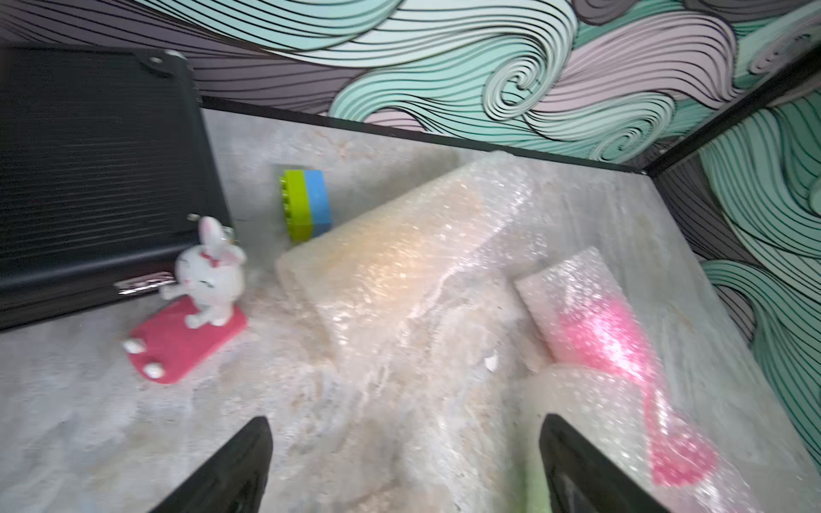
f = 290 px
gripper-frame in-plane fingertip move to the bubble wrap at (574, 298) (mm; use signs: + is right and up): 181, -85
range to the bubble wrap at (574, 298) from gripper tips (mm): 280
